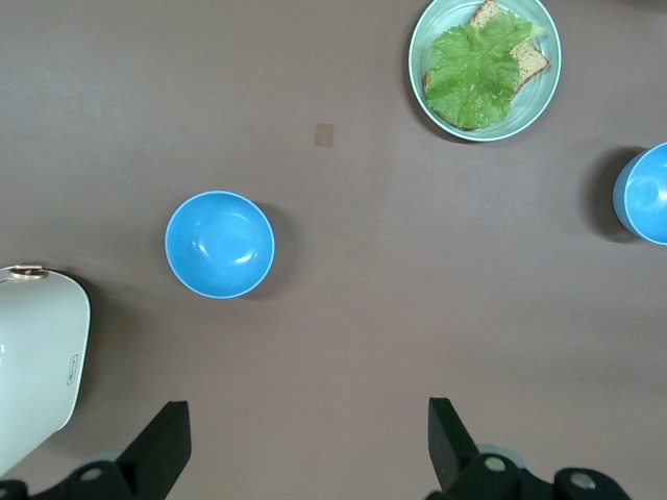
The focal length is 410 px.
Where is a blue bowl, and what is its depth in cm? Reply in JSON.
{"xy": [219, 239], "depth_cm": 54.8}
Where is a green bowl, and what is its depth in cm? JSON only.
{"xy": [439, 23], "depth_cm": 51.6}
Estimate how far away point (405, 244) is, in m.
0.56
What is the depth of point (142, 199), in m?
0.54
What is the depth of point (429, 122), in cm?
54.2
